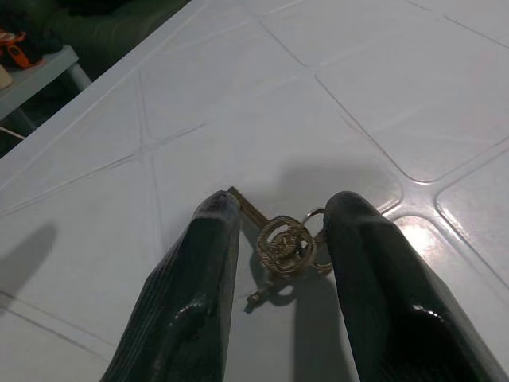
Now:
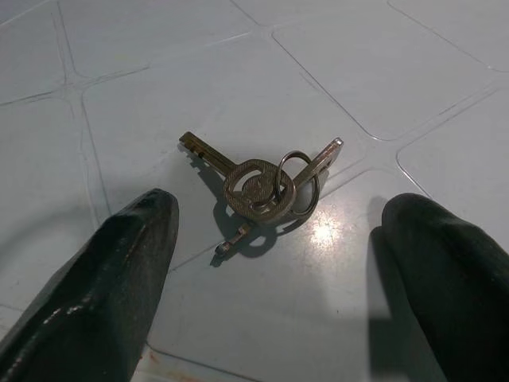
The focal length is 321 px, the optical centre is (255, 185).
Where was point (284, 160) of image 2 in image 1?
[308, 216]
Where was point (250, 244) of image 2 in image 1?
[279, 293]
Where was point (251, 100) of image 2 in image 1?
[291, 148]
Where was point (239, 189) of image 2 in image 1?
[269, 244]
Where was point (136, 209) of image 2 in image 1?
on the gripper
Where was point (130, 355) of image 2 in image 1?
on the gripper
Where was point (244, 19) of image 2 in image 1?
[290, 63]
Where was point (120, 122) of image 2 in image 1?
[180, 179]
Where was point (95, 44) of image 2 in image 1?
[164, 106]
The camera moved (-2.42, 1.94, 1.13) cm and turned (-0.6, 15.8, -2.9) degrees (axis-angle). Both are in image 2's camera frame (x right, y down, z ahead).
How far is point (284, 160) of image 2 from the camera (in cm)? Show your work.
Same point in image 1: (308, 216)
Lens distortion: small
Without the rotation = (308, 216) rotated by (0.6, -15.8, 2.9) degrees = (217, 213)
Disparity in x = 217 - 284 = -67 px
Pixels from centre = 217 - 255 = -38 px
Depth = (focal length * move right - pixels from centre * move ahead) / disparity = (321 * (-2.42) - (-38) * 1.13) / (-67) = (-776.82 - (-42.94)) / (-67) = -733.88 / (-67) = 11.0 cm
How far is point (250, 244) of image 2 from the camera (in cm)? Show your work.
Same point in image 1: (279, 293)
Lens distortion: small
Without the rotation = (279, 293) rotated by (0.6, -15.8, 2.9) degrees = (184, 290)
Disparity in x = 184 - 250 = -66 px
Pixels from centre = 184 - 255 = -71 px
Depth = (focal length * move right - pixels from centre * move ahead) / disparity = (321 * (-2.42) - (-71) * 1.13) / (-66) = (-776.82 - (-80.23)) / (-66) = -696.59 / (-66) = 10.6 cm
